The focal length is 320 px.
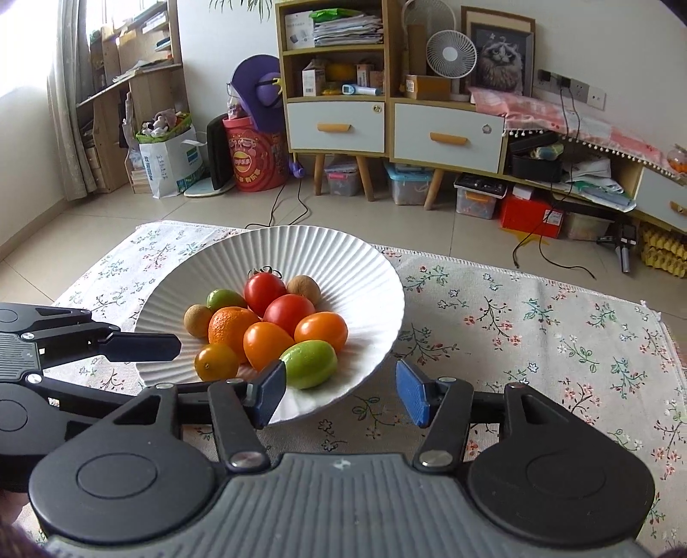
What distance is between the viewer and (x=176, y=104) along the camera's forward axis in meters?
1.422

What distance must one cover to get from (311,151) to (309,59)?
1.240 ft

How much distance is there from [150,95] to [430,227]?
1557 millimetres

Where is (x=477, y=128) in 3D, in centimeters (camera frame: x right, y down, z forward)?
(42.8, -51.3, 84.6)

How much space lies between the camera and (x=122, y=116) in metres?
1.228

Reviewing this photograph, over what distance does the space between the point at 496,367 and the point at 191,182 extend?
1643 mm

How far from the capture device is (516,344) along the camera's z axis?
0.237 m

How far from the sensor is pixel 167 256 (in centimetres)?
36.7

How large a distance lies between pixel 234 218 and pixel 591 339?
1.178 meters

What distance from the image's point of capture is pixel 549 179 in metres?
0.837

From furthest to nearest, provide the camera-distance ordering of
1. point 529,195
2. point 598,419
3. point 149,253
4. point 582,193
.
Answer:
point 529,195 → point 582,193 → point 149,253 → point 598,419

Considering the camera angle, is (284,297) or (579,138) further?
(579,138)

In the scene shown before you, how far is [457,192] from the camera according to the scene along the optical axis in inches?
44.31

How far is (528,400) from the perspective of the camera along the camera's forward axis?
0.251ft

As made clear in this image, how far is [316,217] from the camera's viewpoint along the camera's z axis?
1114 mm

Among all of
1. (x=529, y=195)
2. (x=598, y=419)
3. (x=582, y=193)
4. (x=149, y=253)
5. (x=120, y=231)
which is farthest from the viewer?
(x=120, y=231)

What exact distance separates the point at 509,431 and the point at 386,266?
0.640ft

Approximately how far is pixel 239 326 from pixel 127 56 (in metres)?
2.411

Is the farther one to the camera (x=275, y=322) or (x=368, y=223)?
(x=368, y=223)

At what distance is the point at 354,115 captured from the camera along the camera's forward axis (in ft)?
3.148

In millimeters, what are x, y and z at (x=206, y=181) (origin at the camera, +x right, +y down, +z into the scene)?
(-684, -562, 1462)

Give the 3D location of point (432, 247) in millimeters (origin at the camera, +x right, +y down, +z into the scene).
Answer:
(280, -135, 945)
